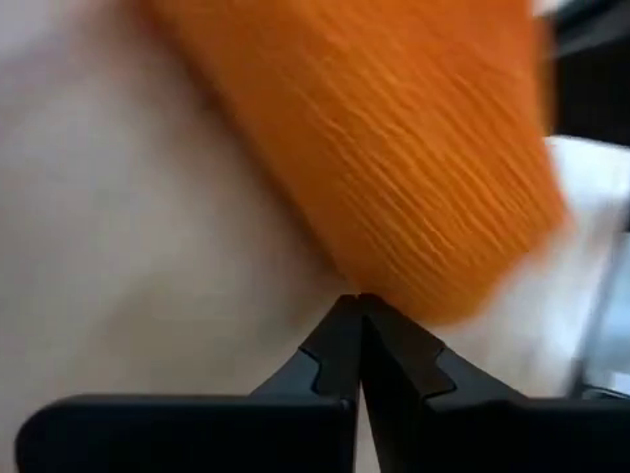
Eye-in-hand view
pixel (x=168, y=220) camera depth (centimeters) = 8.9
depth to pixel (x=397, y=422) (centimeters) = 7.1
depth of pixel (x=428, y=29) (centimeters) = 8.8
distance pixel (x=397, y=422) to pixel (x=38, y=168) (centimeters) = 7.5
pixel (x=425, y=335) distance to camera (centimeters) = 7.8
